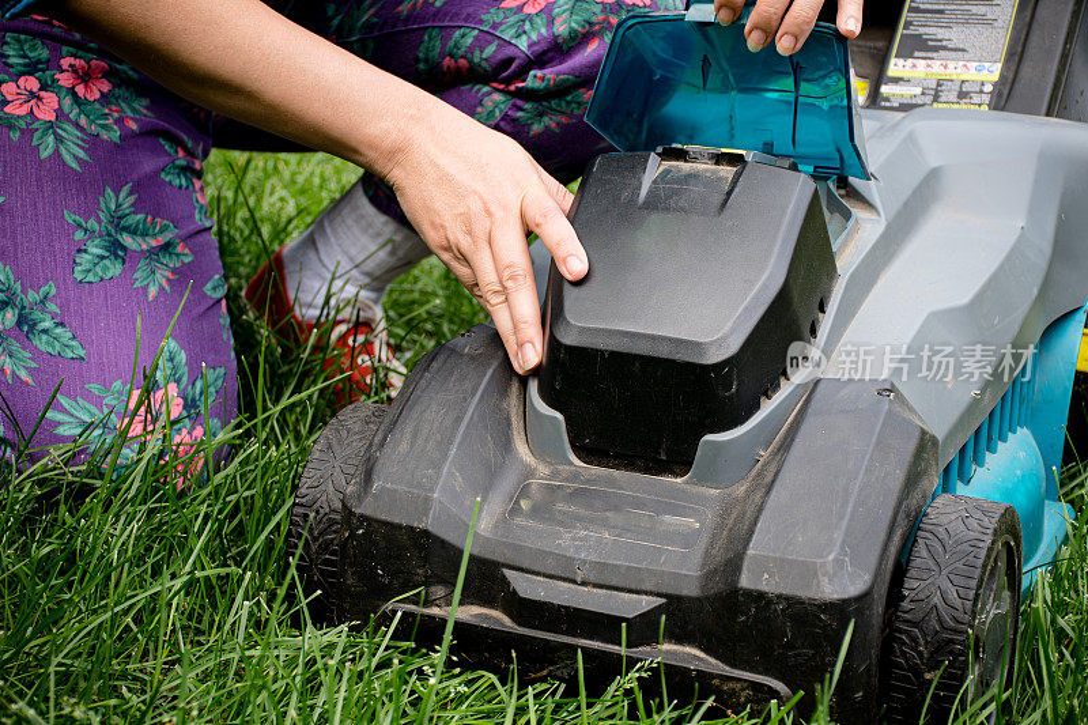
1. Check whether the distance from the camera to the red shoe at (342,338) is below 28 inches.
no
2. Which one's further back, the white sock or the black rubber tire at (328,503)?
the white sock
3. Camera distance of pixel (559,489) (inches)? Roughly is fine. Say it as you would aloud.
forty-three inches
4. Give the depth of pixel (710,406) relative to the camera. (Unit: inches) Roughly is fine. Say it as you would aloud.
forty-one inches
